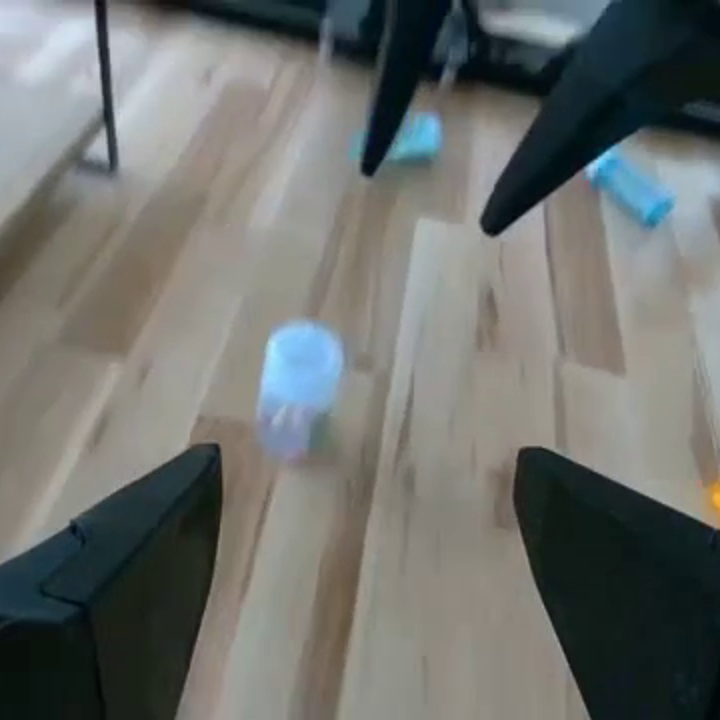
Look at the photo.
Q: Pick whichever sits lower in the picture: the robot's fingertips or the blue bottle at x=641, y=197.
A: the robot's fingertips
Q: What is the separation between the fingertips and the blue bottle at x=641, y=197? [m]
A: 0.435
